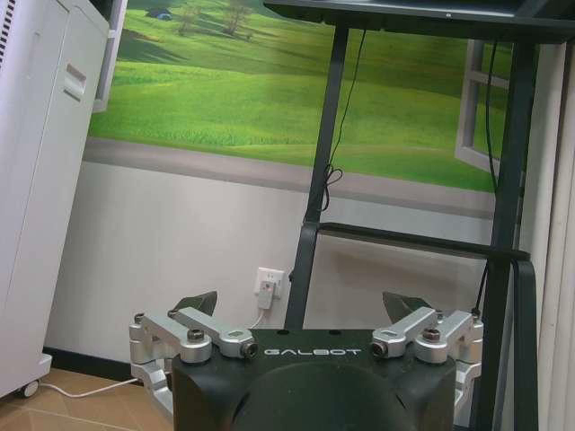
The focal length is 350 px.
Euclidean distance pixel (448, 175) to pixel (401, 28) (centimetres)	45.7
distance from camera to pixel (158, 270) (centimetres)	114.4
camera depth of pixel (446, 151) (centimetres)	110.8
pixel (15, 65) z-depth (centimetres)	72.6
